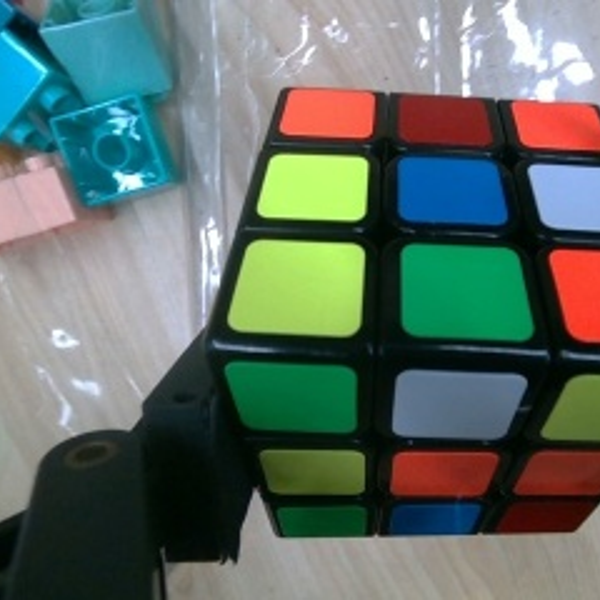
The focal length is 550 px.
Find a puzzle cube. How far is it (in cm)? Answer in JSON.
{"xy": [441, 321], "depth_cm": 6.7}
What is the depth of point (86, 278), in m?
0.220
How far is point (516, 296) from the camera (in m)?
0.069
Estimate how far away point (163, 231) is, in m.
0.219
